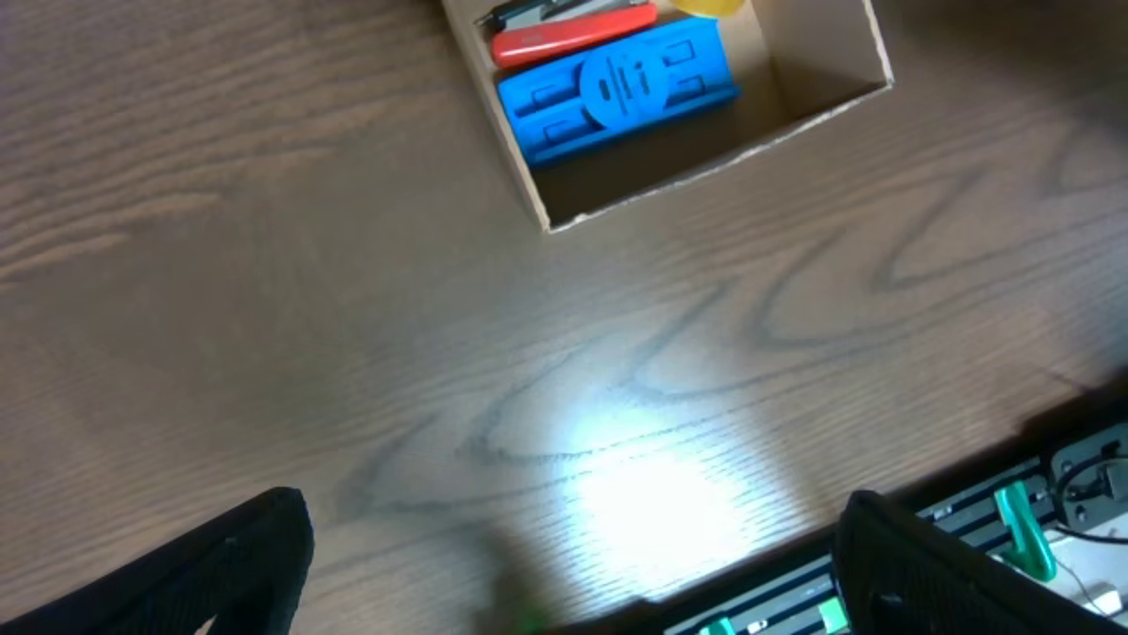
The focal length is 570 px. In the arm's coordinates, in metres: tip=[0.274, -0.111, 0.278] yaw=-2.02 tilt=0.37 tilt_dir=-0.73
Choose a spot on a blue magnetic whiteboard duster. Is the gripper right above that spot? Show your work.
Blue magnetic whiteboard duster: at (644, 80)
Spot straight below the gripper: (521, 323)
Gap right in the picture ~ 0.071 m
Gap up in the picture ~ 0.149 m
Picture right, in the arm's axes = (cos(yaw), sin(yaw)) = (cos(-2.02), sin(-2.02)) = (-0.434, -0.901)
Picture up, in the arm's axes = (-sin(yaw), cos(yaw)) = (0.901, -0.434)
Move = gap right * picture right + gap up * picture up = 0.071 * (-0.434, -0.901) + 0.149 * (0.901, -0.434) = (0.103, -0.129) m
Goal = tip + move = (0.274, -0.111) + (0.103, -0.129) = (0.377, -0.240) m
Length of the move = sqrt(0.103**2 + (-0.129)**2) = 0.165 m
Lined up (within 0.02 m)? 0.165 >= 0.02, so no
